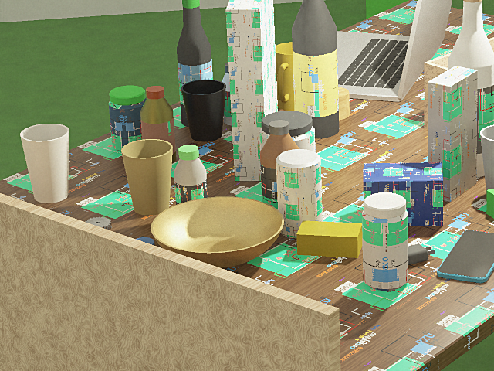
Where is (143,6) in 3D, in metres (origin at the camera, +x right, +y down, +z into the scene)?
(-0.375, -0.646, 5.988)

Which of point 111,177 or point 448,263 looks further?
point 111,177

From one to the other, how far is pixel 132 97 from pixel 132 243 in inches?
27.72

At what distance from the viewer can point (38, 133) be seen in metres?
2.65

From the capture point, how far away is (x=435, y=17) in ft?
10.11

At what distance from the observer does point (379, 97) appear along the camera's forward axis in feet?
9.78

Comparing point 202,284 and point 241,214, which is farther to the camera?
point 241,214

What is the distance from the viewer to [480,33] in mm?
2581

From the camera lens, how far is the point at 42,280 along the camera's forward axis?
2.24 meters

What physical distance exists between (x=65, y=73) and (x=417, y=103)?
103.73 inches

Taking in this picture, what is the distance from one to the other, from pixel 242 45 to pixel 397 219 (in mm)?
469

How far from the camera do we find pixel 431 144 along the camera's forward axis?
8.368 ft

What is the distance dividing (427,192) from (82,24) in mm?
3588

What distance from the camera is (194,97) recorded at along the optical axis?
280.4 cm

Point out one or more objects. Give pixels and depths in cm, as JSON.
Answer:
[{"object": "cup", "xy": [148, 175], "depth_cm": 253.9}, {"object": "box", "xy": [454, 128], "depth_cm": 253.0}]

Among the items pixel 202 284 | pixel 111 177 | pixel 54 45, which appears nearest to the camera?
pixel 202 284

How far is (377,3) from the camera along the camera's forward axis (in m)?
5.68

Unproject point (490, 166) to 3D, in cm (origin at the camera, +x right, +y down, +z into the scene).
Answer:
(37.3, -2.9, 253.8)
